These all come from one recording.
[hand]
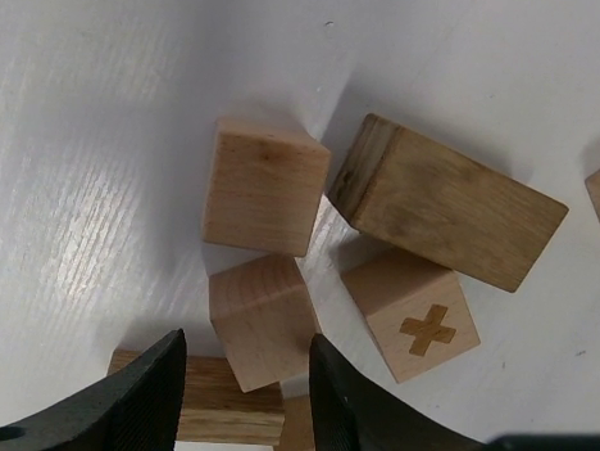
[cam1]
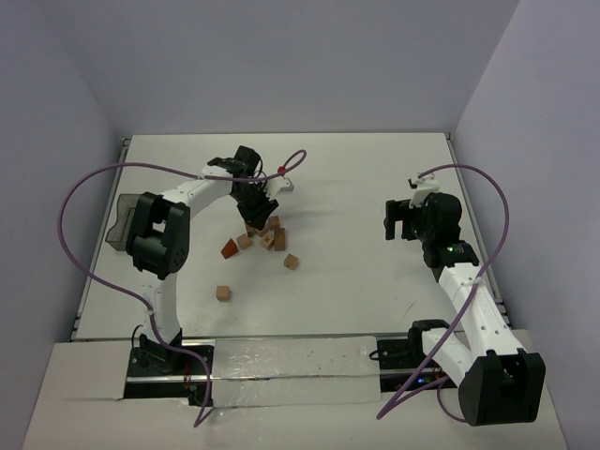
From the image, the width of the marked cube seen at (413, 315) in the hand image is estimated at 3.0 centimeters.
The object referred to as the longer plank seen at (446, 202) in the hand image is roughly 6.4 centimeters long.
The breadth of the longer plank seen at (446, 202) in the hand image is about 2.9 centimeters.
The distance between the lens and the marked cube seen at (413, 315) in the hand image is 15.3 centimeters.
